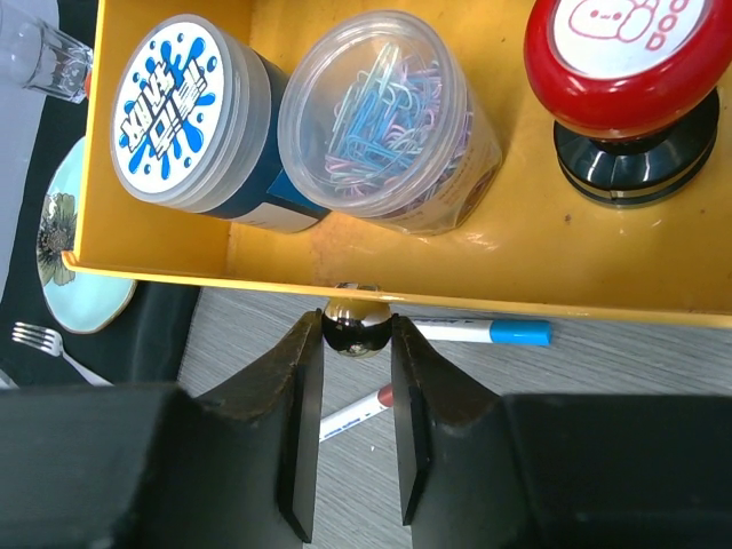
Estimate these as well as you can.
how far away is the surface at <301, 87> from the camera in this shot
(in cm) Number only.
14.1

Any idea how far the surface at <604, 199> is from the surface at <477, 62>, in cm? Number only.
7.2

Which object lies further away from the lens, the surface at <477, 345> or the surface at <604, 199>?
surface at <477, 345>

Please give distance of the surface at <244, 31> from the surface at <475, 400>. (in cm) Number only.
21.7

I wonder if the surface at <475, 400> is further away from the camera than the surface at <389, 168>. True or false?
false

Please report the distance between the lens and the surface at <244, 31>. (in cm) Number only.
22.1

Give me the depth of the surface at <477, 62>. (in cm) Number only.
16.7

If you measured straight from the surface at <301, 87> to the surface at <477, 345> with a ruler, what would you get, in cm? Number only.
17.7

